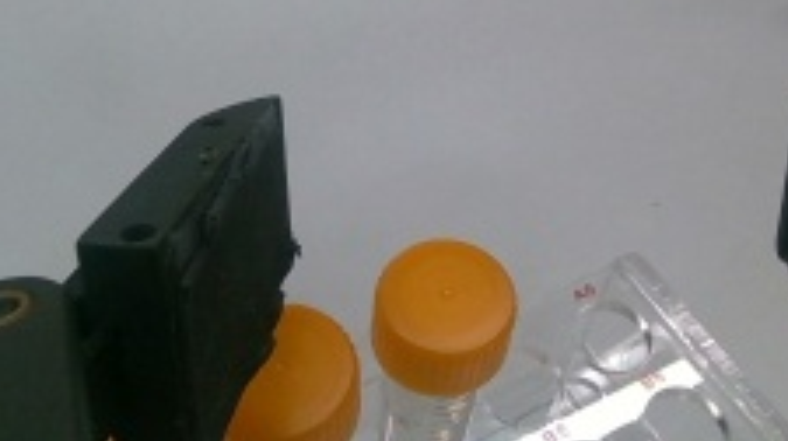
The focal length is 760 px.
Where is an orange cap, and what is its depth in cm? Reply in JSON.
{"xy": [446, 288], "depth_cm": 11.2}
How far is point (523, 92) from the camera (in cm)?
32.6
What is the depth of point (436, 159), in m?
0.294
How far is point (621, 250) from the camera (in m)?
0.272
